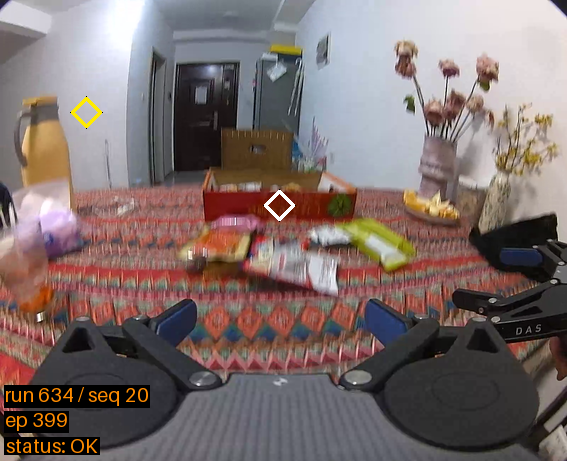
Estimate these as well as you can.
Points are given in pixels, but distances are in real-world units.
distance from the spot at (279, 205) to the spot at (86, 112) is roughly 292.9 cm
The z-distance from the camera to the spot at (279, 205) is 53.7 cm.
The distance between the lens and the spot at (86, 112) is 208.4 cm.
